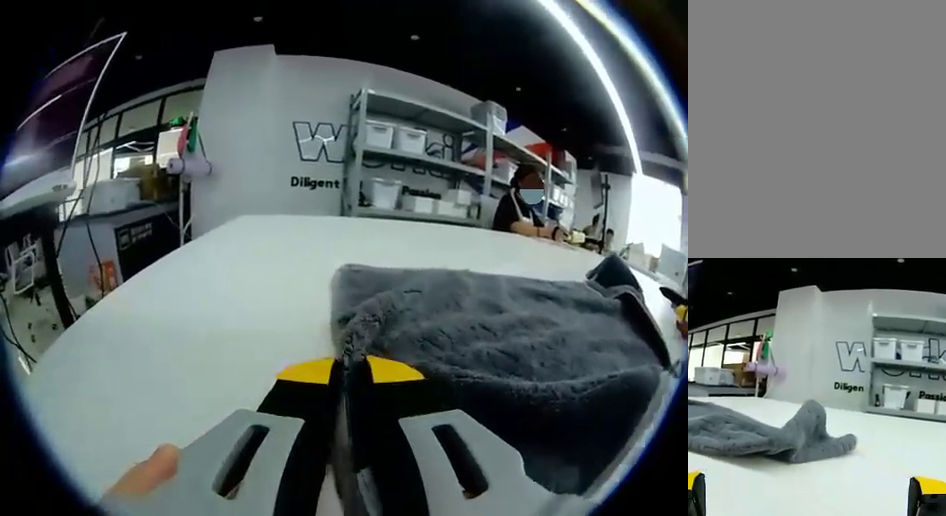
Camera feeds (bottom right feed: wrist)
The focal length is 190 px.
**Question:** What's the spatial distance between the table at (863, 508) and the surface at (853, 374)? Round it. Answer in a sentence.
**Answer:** My estimate is 2.7 meters.

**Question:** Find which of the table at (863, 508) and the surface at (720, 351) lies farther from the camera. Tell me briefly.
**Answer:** The surface at (720, 351).

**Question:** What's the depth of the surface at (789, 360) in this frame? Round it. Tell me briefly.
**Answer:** About 3.0 meters.

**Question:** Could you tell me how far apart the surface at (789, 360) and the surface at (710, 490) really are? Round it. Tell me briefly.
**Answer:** Just about 2.9 meters.

